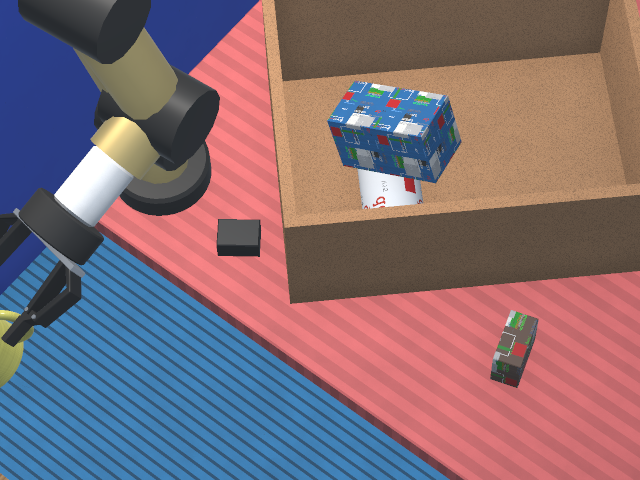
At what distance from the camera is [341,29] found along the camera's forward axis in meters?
2.145

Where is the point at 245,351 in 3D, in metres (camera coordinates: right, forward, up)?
(-0.113, 2.908, -0.169)

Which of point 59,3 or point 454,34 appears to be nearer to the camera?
point 59,3

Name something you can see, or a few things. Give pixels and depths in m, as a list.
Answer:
- box (395,131): 2.002 m

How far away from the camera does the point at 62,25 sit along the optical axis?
1.767 m

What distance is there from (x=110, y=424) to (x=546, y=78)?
971 mm

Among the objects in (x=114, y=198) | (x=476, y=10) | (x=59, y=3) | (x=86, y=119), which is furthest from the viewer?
(x=86, y=119)

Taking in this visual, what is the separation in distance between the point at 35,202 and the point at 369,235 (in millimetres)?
340

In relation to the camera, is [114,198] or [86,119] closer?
[114,198]

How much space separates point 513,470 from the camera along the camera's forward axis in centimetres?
199.0

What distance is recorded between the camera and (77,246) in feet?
6.311

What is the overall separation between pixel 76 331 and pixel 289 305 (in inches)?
35.81

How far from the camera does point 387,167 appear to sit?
205.4 centimetres

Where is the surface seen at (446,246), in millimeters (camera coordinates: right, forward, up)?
(132, 2008, -7)

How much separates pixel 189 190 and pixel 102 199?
7.96 inches

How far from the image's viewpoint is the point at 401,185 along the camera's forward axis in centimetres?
207.8

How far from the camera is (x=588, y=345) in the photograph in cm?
205.8

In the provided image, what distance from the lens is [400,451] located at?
2.824m
